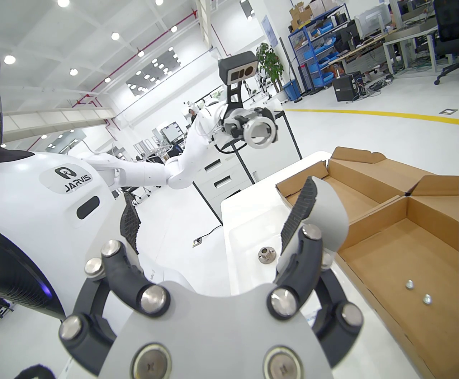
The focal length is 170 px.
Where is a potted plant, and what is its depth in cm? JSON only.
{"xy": [268, 61], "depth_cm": 414.3}
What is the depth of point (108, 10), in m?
3.445
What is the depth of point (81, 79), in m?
5.047
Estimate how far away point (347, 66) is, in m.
3.025
